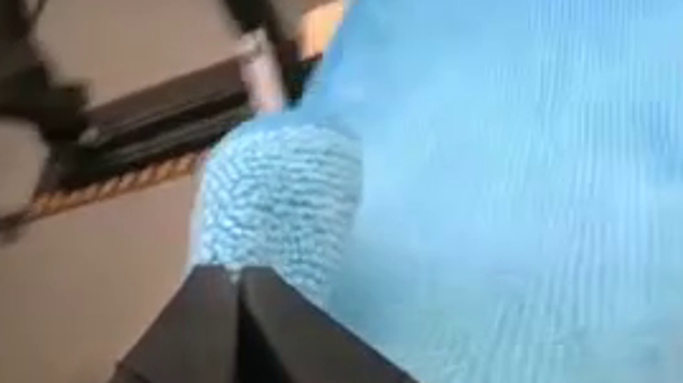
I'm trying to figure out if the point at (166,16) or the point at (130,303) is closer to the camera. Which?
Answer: The point at (130,303).
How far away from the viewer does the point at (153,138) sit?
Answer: Approx. 7.5ft.
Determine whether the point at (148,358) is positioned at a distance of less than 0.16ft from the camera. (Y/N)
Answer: N.
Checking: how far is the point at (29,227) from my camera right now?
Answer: Approx. 7.8ft.
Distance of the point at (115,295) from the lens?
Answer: Approx. 6.6ft.
